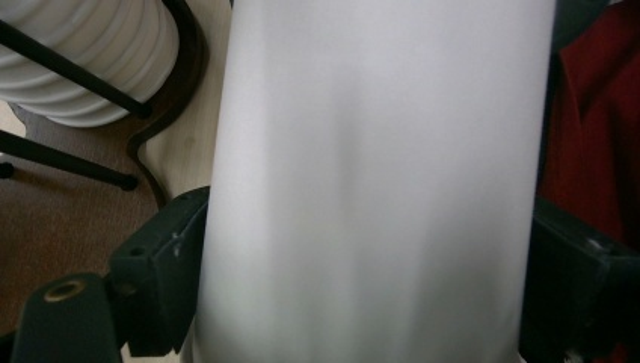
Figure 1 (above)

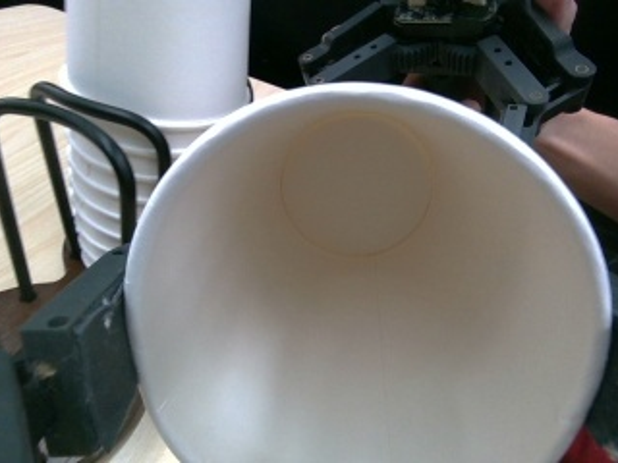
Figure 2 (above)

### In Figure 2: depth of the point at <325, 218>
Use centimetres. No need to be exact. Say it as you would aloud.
Fourteen centimetres.

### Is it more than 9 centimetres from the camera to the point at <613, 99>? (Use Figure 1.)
Yes.

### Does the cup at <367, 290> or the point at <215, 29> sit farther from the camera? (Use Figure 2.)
The point at <215, 29>.

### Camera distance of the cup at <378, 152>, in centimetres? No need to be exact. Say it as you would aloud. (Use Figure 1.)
Five centimetres.

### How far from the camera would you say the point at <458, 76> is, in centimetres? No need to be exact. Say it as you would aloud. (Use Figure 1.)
Five centimetres.

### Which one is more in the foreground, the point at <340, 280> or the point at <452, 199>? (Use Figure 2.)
The point at <452, 199>.

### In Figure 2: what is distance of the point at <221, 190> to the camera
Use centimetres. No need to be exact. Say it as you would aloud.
Eight centimetres.

